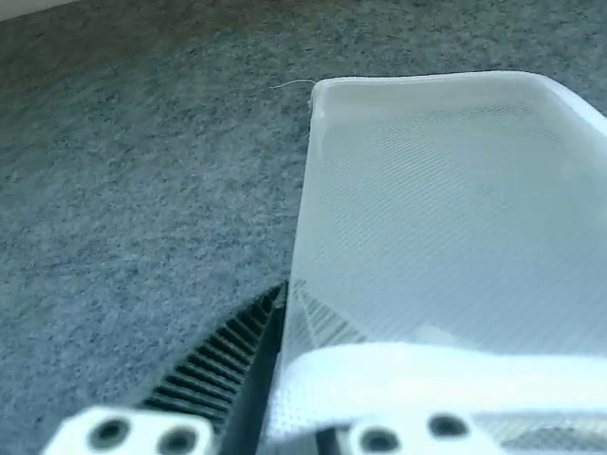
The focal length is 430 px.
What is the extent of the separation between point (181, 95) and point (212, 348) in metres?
0.238

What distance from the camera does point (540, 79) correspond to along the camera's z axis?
0.242m

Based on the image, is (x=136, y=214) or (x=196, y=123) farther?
(x=196, y=123)

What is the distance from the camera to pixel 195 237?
0.748 ft

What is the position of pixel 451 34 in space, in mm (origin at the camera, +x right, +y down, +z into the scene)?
(96, -126, 278)

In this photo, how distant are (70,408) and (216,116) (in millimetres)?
181

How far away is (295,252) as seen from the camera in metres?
0.211

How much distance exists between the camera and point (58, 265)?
0.233 meters

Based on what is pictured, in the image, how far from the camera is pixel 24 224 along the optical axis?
9.99 inches

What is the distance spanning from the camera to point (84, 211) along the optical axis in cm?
25.1

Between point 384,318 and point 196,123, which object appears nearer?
point 384,318

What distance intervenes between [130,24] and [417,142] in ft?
0.871

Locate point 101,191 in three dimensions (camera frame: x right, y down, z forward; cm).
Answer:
(-12.1, -2.2, 25.7)

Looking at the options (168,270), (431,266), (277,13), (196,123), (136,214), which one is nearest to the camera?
(431,266)

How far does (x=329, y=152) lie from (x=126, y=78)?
17.6cm

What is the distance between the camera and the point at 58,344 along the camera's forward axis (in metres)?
0.208

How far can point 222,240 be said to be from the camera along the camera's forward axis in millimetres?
224

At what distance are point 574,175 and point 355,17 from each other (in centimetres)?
18.5

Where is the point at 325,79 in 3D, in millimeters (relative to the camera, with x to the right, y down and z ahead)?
(14, -96, 275)

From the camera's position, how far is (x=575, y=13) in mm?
269

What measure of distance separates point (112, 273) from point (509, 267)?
19.3 cm

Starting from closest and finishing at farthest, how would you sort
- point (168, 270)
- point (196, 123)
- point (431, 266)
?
point (431, 266)
point (168, 270)
point (196, 123)

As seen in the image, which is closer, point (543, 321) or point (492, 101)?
point (543, 321)
